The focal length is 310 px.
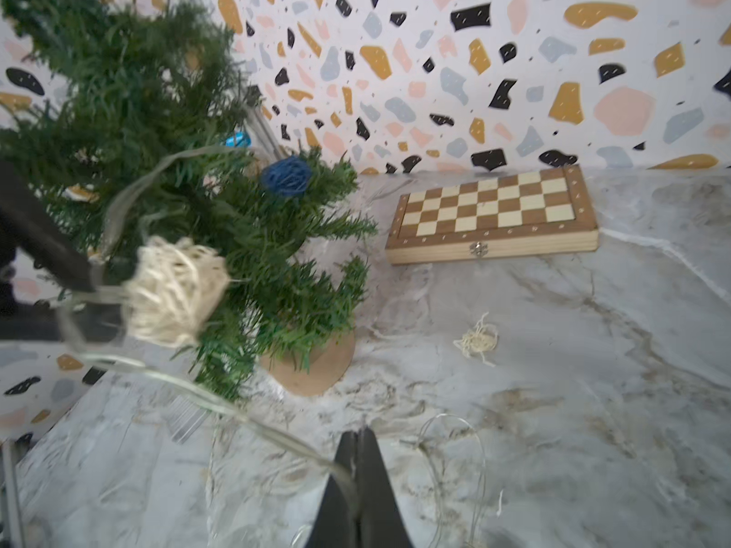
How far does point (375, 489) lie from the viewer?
0.229 ft

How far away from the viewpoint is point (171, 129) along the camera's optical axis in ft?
0.609

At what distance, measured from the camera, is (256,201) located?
0.258 meters

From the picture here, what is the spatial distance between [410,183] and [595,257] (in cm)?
31.8

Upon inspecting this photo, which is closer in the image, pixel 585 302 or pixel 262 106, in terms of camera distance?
pixel 585 302

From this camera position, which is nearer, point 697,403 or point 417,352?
point 697,403

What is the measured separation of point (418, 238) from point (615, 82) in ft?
0.960

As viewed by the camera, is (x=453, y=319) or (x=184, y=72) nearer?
(x=184, y=72)

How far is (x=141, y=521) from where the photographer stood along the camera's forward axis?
0.324 metres

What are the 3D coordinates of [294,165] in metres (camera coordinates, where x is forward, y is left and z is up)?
(0.261, 0.061, 0.087)

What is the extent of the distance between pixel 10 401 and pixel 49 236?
67.8 centimetres

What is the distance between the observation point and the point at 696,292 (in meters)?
0.282

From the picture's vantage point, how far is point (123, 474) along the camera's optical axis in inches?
14.70

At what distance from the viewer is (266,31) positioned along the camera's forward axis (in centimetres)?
57.8

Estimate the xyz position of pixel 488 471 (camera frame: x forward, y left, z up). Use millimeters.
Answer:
(249, -98, -147)

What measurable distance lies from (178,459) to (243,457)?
0.095m

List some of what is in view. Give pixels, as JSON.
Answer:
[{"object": "string light", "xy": [173, 288]}]

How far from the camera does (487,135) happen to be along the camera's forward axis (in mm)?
504
